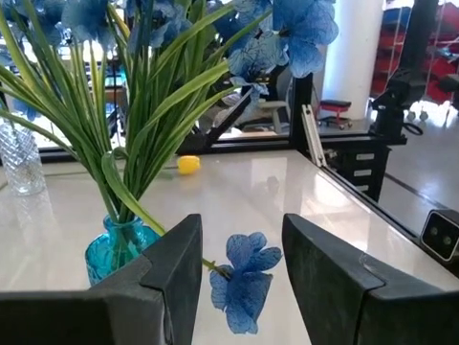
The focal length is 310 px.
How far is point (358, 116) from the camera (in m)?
3.878
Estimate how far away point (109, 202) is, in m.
0.227
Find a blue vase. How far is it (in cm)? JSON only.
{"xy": [120, 244], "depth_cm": 23.0}
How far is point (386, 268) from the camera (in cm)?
6.7
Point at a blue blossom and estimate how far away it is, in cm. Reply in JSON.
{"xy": [302, 17], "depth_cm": 12.3}
